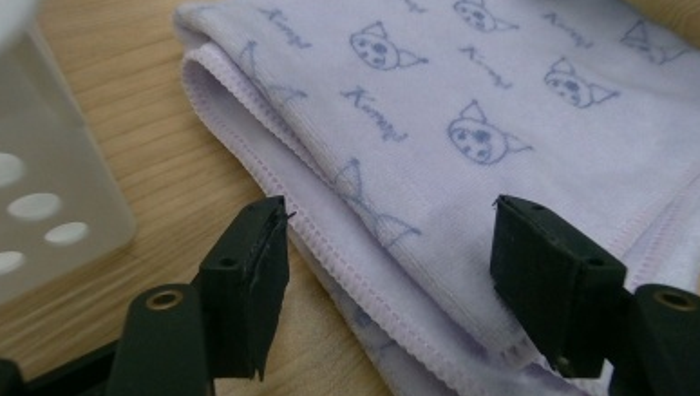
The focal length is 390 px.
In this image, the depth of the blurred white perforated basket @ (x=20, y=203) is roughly 8.4 centimetres.
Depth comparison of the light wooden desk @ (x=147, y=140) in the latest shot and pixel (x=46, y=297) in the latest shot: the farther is the light wooden desk @ (x=147, y=140) in the latest shot.
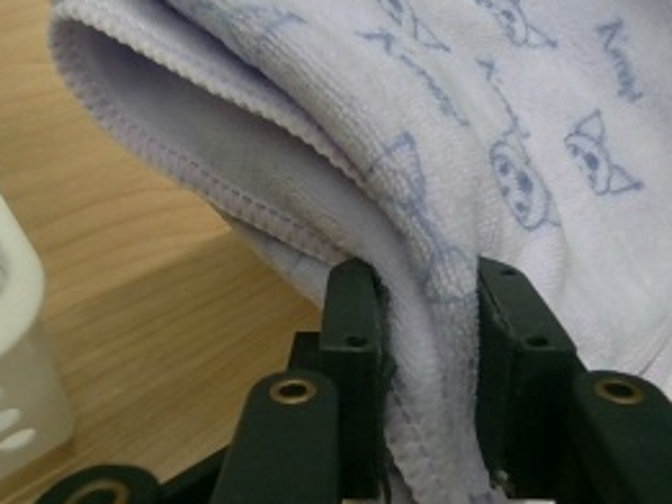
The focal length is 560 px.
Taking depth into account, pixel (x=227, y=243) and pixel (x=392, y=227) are 14.7 centimetres apart.
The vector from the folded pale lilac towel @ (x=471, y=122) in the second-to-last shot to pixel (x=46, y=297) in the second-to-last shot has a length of 14.5 centimetres.
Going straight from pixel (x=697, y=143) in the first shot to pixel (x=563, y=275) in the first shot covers 12.9 centimetres.
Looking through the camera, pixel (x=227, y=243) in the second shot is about 23.1 centimetres away.
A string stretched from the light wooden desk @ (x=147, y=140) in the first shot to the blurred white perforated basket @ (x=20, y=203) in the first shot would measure 6.6 centimetres.
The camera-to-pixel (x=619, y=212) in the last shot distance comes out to 16.4 centimetres.
